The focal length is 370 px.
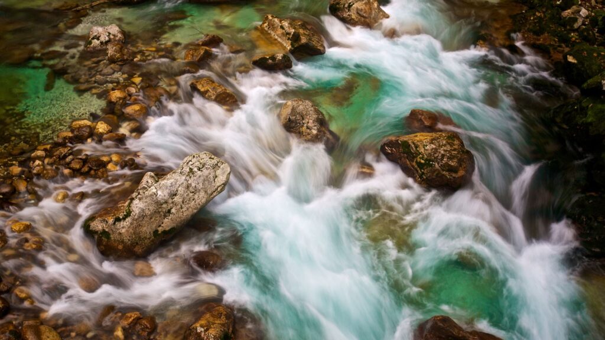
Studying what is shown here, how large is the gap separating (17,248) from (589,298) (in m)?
8.51

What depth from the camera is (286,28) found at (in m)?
9.90

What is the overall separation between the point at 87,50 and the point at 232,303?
7509 millimetres

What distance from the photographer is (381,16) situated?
11.5 m

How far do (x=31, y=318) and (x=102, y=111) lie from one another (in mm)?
4266

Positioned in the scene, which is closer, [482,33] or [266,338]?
[266,338]

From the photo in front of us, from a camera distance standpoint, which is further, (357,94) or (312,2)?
(312,2)

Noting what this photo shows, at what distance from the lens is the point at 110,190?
6.16 m

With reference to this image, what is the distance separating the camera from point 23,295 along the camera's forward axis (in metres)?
4.73

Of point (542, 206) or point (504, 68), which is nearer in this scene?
point (542, 206)

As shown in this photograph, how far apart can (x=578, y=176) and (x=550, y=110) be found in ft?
6.65

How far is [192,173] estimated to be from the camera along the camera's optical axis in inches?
225

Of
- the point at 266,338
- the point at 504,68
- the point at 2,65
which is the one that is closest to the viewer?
the point at 266,338

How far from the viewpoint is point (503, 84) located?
32.3ft

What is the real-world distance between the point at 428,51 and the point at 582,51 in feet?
12.5

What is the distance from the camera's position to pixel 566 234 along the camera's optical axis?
6.57 m

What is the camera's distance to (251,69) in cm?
923

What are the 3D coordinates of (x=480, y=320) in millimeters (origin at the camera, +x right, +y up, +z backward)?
(2604, -2206, -5414)

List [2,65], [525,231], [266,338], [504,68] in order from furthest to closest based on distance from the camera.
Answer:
[504,68] → [2,65] → [525,231] → [266,338]

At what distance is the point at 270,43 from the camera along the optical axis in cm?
991

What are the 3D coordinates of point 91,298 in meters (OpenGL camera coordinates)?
(-2.84, -1.73, -4.98)

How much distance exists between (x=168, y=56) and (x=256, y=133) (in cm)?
331

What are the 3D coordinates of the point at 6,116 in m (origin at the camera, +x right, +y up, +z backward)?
(-5.83, 1.05, -7.29)
